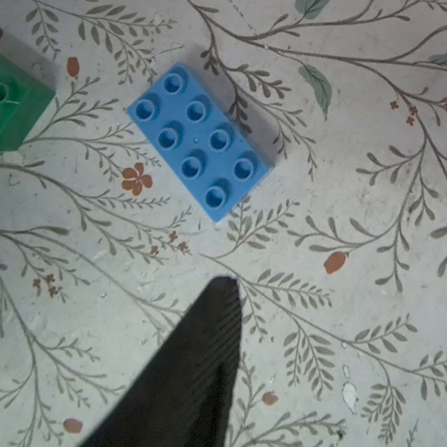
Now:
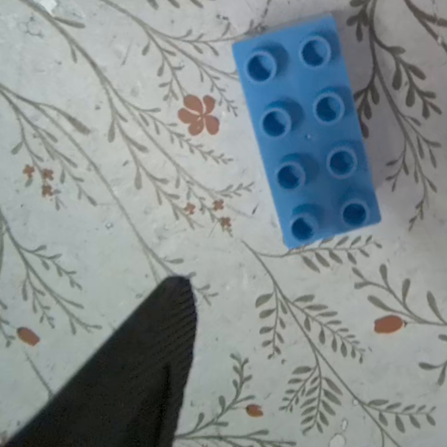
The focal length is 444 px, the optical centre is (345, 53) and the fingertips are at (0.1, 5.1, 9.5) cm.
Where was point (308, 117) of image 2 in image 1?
[186, 124]
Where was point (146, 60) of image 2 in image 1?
[89, 161]
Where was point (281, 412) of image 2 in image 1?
[292, 387]
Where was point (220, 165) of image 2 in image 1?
[163, 206]
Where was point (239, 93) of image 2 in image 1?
[154, 150]
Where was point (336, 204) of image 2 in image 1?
[230, 170]
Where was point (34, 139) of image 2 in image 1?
[34, 257]
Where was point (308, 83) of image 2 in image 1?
[177, 104]
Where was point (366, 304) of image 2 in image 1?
[311, 254]
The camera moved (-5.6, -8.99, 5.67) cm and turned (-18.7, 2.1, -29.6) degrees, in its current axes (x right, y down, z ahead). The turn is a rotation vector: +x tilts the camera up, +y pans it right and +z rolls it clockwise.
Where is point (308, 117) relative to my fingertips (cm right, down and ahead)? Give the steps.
Same point in image 1: (186, 124)
Lens distortion: small
With the camera's turn undone = (186, 124) rotated by (18.7, -2.1, 29.6) degrees = (185, -113)
Parallax in y = -113 − 117 = -230 px
Pixels from centre = -113 − 53 = -166 px
Depth = (focal length × move down − pixels from centre × move ahead) ÷ parallax = (444 × (-8.99) − (-166) × 5.67) ÷ (-230) = (-3991.56 − (-941.22)) ÷ (-230) = -3050.34 ÷ (-230) = 13.3 cm
Right of the camera = (x − centre x) × depth ÷ focal length = (308 − 345) × 13.3 ÷ 444 = -1.1 cm
Down from the camera = (y − centre y) × depth ÷ focal length = (117 − 53) × 13.3 ÷ 444 = 1.9 cm
From the fingertips = (right, down, depth) − fingertips = (-1.1, 1.9, 13.3) − (0.1, 5.1, 9.5) = (-1.2, -3.2, 3.8) cm
Would closing now pinch that exact spot? no
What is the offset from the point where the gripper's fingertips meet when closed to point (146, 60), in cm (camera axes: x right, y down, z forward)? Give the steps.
Same point in image 1: (89, 161)
Lens distortion: small
With the camera's turn undone = (89, 161) rotated by (18.7, -2.1, 29.6) degrees = (78, -130)
Parallax in y = -130 − 60 = -190 px
Pixels from centre = -130 − 53 = -183 px
Depth = (focal length × move down − pixels from centre × move ahead) ÷ parallax = (444 × (-8.99) − (-183) × 5.67) ÷ (-190) = (-3991.56 − (-1037.61)) ÷ (-190) = -2953.95 ÷ (-190) = 15.5 cm
Right of the camera = (x − centre x) × depth ÷ focal length = (146 − 345) × 15.5 ÷ 444 = -6.9 cm
Down from the camera = (y − centre y) × depth ÷ focal length = (60 − 53) × 15.5 ÷ 444 = 0.2 cm
From the fingertips = (right, down, depth) − fingertips = (-6.9, 0.2, 15.5) − (0.1, 5.1, 9.5) = (-7.0, -4.9, 6.0) cm
Would closing now pinch that exact spot? no
